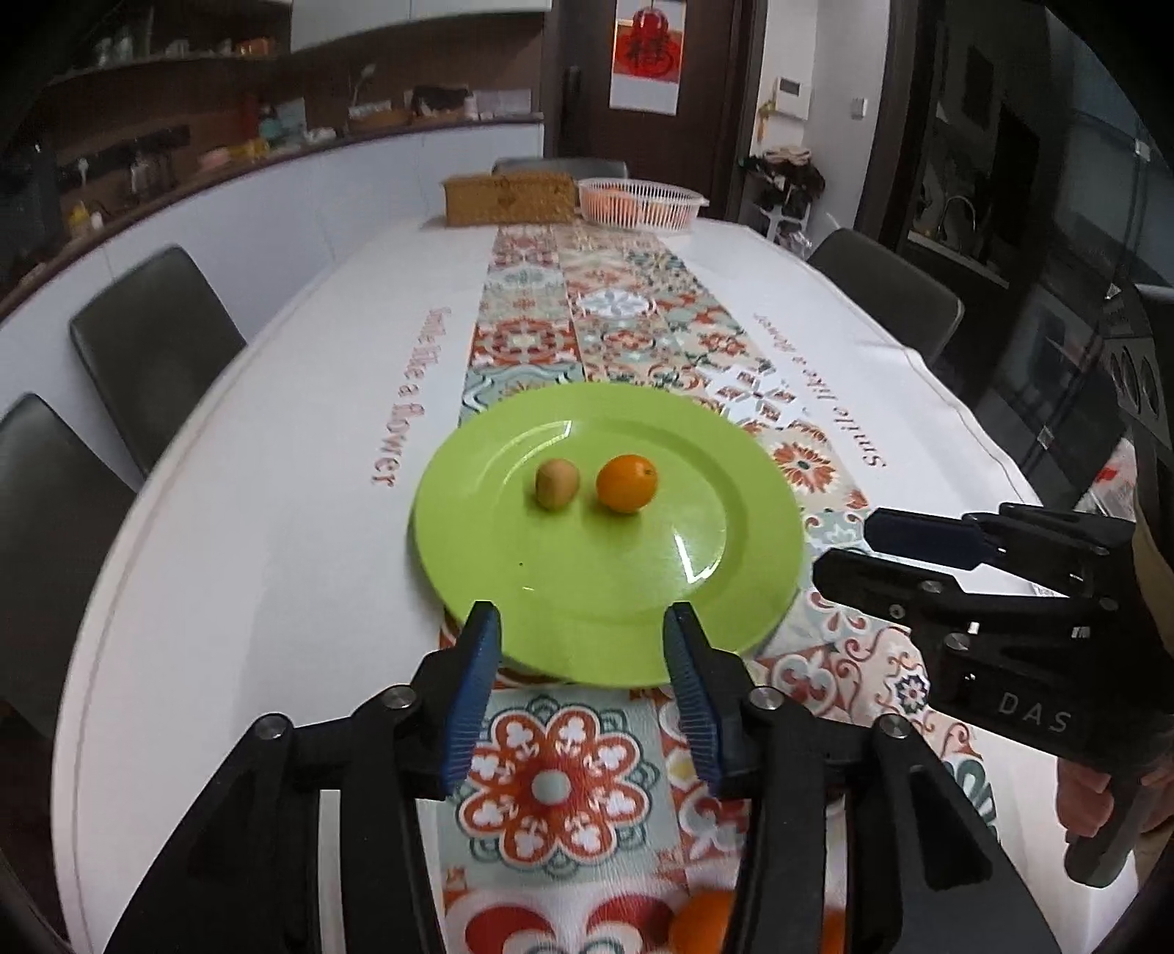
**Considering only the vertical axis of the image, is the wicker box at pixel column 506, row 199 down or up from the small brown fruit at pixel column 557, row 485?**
up

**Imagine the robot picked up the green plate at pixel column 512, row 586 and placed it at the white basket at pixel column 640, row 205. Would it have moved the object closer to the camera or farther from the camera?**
farther

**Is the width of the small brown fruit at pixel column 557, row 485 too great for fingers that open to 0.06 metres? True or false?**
false

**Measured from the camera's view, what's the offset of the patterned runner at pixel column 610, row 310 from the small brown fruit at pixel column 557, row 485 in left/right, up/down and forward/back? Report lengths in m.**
0.046 metres right; 0.201 metres up; 0.218 metres forward

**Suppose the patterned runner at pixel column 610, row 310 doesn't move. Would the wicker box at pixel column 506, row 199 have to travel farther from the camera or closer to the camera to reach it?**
closer

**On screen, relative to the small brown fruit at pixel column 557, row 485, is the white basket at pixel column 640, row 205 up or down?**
up

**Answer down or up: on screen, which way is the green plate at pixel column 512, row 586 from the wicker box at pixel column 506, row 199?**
down

